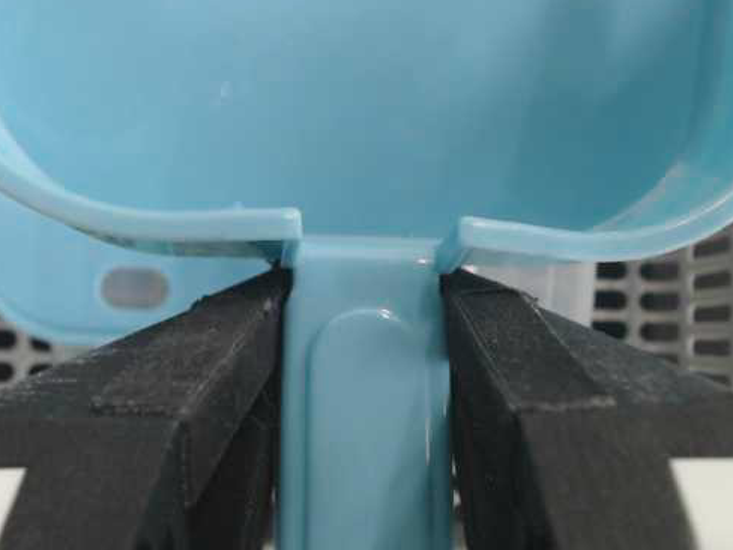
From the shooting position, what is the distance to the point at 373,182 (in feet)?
0.592

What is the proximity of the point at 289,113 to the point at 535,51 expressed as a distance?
0.049 metres

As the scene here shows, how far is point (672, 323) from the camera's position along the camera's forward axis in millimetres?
444

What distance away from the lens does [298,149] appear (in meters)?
0.180

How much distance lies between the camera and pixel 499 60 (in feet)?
0.597

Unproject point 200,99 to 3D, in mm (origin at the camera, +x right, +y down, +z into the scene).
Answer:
(-31, -33, 180)

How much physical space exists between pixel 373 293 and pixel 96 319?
0.751 feet

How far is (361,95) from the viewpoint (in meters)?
0.181

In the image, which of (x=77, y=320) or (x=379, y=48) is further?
(x=77, y=320)

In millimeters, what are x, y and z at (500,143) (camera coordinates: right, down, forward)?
(26, -25, 181)

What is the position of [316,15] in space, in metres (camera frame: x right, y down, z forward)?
(-0.010, -0.049, 0.180)

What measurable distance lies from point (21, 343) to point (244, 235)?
0.282m

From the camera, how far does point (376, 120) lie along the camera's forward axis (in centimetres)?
18.1

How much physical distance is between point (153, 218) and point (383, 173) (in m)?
0.061

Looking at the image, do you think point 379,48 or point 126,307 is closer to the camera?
point 379,48

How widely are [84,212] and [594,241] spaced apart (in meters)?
0.072

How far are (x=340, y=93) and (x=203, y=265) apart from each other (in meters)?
0.182

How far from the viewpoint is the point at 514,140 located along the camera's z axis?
7.14 inches

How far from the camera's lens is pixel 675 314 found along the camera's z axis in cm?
43.9

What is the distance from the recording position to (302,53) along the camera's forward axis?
0.181m
